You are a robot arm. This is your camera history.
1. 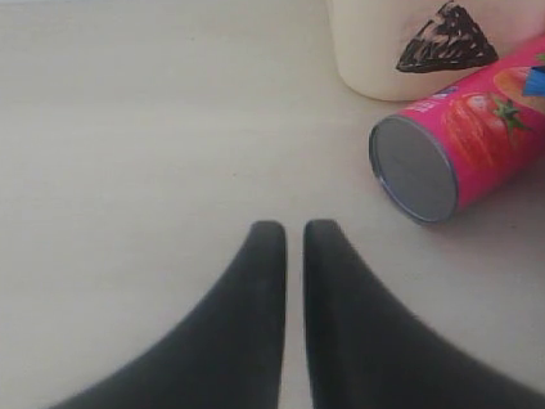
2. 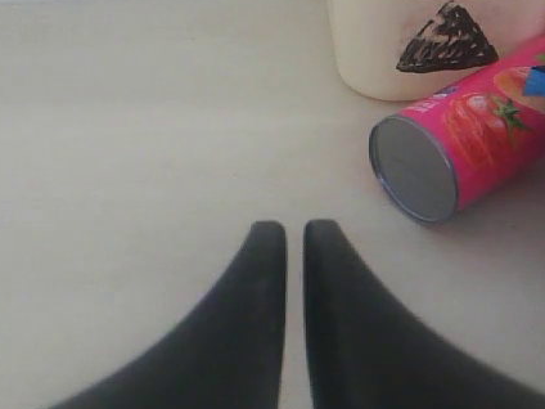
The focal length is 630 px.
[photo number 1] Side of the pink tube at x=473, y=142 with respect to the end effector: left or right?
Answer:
right
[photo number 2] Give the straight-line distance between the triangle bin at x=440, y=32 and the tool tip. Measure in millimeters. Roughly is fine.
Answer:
353 millimeters
